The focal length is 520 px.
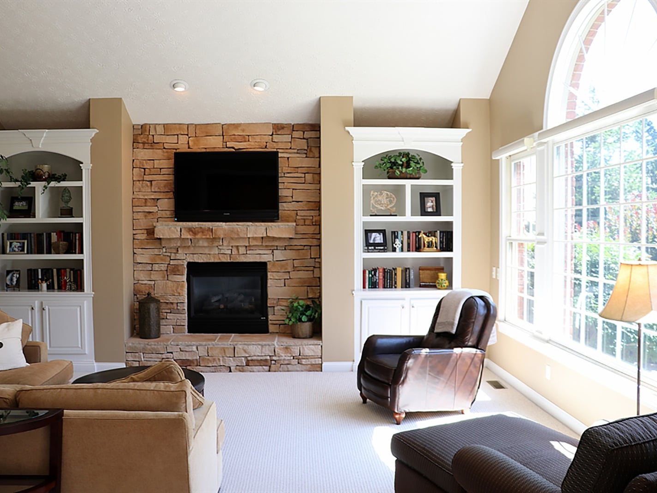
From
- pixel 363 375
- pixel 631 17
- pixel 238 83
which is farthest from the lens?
pixel 238 83

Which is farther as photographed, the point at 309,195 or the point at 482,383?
the point at 309,195

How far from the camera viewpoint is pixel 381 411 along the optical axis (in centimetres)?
408

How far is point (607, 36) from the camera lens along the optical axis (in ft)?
11.4

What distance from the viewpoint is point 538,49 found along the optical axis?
13.9 feet

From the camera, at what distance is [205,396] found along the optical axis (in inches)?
177

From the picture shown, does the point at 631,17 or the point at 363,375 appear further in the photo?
the point at 363,375

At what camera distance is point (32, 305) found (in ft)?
17.5

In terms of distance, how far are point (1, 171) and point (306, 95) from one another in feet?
9.56

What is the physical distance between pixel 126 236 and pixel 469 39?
12.8ft

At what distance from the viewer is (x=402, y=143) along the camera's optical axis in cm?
532

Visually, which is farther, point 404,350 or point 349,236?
point 349,236

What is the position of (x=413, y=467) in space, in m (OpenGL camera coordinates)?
(0.40, -1.05, -2.45)

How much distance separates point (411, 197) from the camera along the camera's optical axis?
5.63 metres

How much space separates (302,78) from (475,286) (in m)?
2.73

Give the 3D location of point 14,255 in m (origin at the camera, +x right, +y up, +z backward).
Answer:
(-3.28, -0.10, -5.38)

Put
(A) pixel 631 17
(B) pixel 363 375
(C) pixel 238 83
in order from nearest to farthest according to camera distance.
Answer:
(A) pixel 631 17, (B) pixel 363 375, (C) pixel 238 83

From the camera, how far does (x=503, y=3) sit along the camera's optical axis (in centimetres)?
441

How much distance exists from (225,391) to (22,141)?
10.9 feet

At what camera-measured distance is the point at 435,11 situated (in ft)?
14.6

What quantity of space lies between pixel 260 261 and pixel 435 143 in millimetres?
2264

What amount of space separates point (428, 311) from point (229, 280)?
7.24 ft

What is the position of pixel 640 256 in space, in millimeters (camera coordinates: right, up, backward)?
(1849, -62, -3081)
